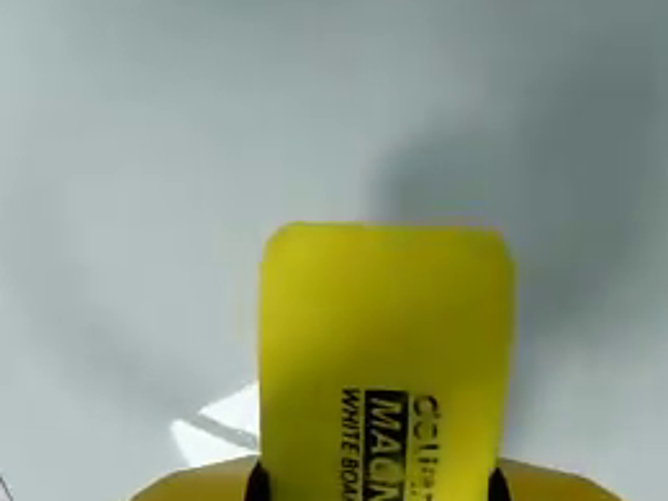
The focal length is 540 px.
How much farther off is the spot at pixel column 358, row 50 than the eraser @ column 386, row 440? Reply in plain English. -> From the viewpoint, the spot at pixel column 358, row 50 is farther than the eraser @ column 386, row 440 by approximately 96 mm.
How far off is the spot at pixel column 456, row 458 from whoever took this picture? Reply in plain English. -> The camera sees the spot at pixel column 456, row 458 at a depth of 92 mm.
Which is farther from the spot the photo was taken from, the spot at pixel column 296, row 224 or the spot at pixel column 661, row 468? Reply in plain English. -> Between the spot at pixel column 661, row 468 and the spot at pixel column 296, row 224, the one that lies farther from the camera is the spot at pixel column 661, row 468.
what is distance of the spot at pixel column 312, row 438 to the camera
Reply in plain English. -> The spot at pixel column 312, row 438 lies at roughly 95 mm from the camera.
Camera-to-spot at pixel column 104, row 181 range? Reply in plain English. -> The spot at pixel column 104, row 181 sits 202 mm from the camera.
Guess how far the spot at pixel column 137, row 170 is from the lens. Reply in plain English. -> The spot at pixel column 137, row 170 appears at a camera distance of 200 mm.
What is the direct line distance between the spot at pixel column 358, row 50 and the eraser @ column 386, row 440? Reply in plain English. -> The distance from the spot at pixel column 358, row 50 to the eraser @ column 386, row 440 is 144 mm.
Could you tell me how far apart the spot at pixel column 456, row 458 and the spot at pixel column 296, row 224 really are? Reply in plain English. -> distance from the spot at pixel column 456, row 458 to the spot at pixel column 296, row 224 is roughly 52 mm
